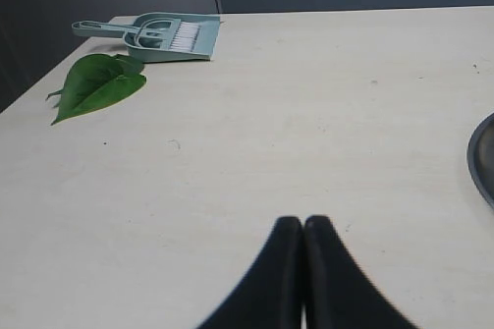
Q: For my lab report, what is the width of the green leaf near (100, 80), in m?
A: 0.090
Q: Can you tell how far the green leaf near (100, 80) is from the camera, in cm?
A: 54.9
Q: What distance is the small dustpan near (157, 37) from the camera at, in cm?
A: 61.6
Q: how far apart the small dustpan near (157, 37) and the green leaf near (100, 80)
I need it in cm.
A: 10.1
